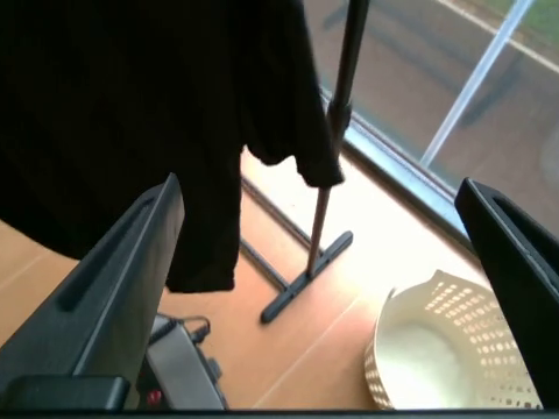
how much farther is the spot at pixel 415,148 compared to the spot at pixel 440,391
Give it in mm. 250
whats closer to the camera the spot at pixel 429,167 or the spot at pixel 401,359 spot at pixel 401,359
So how far is the spot at pixel 529,193 from the spot at pixel 401,359, in mm? 598
Please report the distance between the lens and the spot at pixel 373,312. Give it in mm. 1172
How far does the camera sit from the spot at pixel 303,354, in mm? 1135
Straight-line distance, the spot at pixel 415,148 to the spot at pixel 373,312, in mm? 579
Tell me if the spot at pixel 529,193 is beyond 610 millimeters from the camera. True or false? True.
